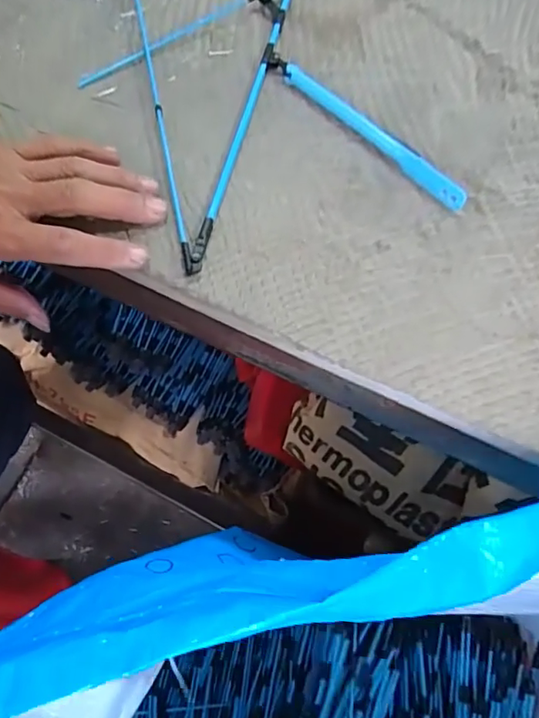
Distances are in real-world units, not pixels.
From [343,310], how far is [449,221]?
0.275ft

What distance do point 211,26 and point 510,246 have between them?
0.798ft

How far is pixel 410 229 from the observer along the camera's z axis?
321 mm

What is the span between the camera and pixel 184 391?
79.1 centimetres

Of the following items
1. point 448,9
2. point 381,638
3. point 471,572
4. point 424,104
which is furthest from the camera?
point 381,638

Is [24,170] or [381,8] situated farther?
[381,8]

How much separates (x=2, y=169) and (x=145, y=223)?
0.08 metres

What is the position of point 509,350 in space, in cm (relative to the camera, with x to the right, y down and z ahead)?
(11.3, 0.1, 29.0)

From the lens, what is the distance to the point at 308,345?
0.906ft

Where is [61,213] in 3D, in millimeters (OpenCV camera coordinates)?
(-116, -75, 284)

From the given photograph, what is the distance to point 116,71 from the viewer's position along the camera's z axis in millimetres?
361

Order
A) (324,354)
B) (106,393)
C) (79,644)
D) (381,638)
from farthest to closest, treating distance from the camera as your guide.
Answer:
(106,393) → (381,638) → (324,354) → (79,644)

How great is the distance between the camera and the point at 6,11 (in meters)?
0.37

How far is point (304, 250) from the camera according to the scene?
306mm

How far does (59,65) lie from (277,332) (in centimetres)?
23.9

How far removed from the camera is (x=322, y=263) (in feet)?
1.00

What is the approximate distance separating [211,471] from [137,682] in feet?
1.77

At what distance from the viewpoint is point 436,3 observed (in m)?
0.42

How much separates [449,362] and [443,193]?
105mm

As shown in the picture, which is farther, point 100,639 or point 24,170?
point 24,170

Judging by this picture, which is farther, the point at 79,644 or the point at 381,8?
the point at 381,8

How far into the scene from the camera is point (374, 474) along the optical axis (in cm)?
49.0

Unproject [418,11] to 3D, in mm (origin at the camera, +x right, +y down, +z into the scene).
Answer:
(93, -230, 415)
